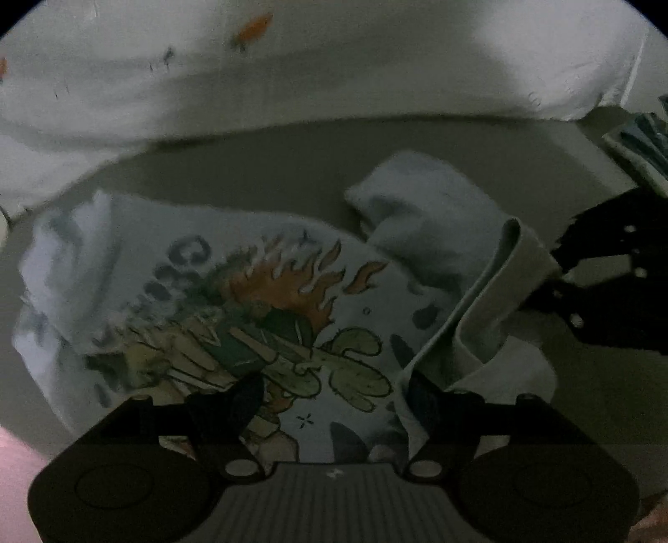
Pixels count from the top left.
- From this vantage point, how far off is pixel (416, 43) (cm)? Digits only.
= 36.1
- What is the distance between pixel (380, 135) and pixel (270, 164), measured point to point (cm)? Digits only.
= 15.9
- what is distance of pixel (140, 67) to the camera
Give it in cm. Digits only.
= 31.9
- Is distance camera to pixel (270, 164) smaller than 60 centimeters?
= Yes.
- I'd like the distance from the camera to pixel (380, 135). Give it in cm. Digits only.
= 38.8
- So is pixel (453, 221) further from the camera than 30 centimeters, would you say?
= No.
